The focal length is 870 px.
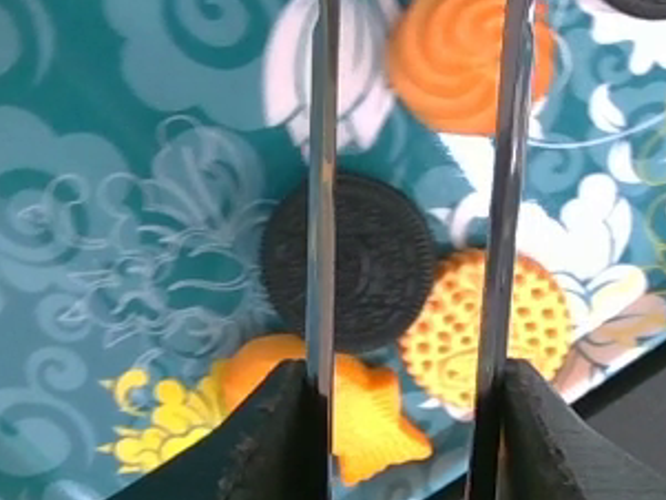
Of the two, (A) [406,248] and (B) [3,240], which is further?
(B) [3,240]

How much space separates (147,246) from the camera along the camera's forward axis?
238 millimetres

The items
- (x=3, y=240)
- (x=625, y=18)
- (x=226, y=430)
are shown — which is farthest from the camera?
(x=3, y=240)

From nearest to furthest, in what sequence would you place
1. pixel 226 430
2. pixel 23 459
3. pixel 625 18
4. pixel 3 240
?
pixel 226 430, pixel 625 18, pixel 3 240, pixel 23 459

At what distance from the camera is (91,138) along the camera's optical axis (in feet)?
0.748

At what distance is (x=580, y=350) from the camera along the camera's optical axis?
246mm

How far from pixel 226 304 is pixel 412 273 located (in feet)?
0.185

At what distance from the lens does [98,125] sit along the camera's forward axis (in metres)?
0.227

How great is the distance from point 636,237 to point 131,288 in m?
0.141

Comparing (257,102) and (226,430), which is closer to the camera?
(226,430)

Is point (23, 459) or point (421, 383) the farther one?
point (23, 459)

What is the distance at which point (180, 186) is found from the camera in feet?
0.763

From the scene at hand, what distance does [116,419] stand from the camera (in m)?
0.258

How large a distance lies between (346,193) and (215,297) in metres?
0.051

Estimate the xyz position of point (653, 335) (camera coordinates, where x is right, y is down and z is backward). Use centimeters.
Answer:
(9.1, 2.4, -23.6)

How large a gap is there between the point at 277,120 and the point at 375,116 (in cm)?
2.5

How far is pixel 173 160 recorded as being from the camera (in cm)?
23.0

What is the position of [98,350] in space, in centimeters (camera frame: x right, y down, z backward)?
(-6.6, 2.8, -24.9)

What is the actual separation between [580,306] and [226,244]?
102 mm

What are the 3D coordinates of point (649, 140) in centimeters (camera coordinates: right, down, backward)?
(8.6, -3.0, -22.8)

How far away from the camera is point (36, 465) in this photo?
0.264 metres

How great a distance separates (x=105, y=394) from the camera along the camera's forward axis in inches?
10.02
